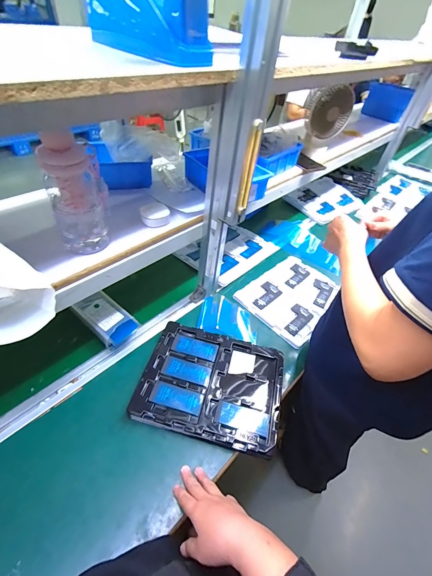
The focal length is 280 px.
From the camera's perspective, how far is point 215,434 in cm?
50.7

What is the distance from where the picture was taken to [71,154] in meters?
0.409

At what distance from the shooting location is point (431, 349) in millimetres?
306

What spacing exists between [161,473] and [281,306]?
1.574 feet

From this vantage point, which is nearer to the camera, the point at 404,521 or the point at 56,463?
the point at 56,463

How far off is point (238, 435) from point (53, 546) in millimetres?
306

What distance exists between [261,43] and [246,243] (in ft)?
2.000

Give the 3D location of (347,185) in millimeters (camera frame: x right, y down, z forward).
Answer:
(608, -472, 1304)

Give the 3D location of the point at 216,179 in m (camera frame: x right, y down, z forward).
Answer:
(0.001, -0.208, 0.543)

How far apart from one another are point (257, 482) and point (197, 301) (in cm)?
73.9

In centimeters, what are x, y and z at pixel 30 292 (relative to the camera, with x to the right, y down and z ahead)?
(-24.6, 0.6, 37.4)

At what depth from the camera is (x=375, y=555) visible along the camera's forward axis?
126.3 cm

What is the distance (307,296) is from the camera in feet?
2.655

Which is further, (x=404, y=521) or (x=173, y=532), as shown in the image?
(x=404, y=521)

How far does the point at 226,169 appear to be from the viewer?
516mm

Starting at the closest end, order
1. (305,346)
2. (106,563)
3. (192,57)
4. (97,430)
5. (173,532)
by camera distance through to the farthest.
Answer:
(106,563) → (192,57) → (173,532) → (97,430) → (305,346)

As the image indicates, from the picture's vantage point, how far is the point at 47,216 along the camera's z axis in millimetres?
585

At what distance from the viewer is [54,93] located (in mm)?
268

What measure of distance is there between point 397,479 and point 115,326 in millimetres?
1603

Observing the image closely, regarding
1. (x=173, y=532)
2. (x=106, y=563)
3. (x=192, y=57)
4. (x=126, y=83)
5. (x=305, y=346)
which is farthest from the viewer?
(x=305, y=346)

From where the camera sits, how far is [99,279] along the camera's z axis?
49.2 cm

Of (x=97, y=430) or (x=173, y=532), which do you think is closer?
(x=173, y=532)

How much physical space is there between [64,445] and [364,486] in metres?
1.563
